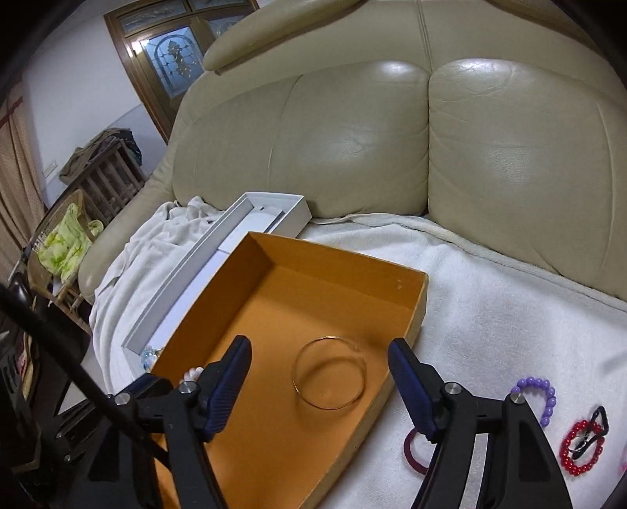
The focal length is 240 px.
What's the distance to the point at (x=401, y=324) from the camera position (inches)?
8.0 inches or so.
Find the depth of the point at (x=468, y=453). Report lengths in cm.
That's 4.3 centimetres.
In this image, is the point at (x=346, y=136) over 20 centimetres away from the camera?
Yes.
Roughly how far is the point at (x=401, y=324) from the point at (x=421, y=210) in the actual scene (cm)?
The distance is about 18.2 centimetres.
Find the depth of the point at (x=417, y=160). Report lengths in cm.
Its depth is about 27.2 centimetres.
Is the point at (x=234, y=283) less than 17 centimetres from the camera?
No.
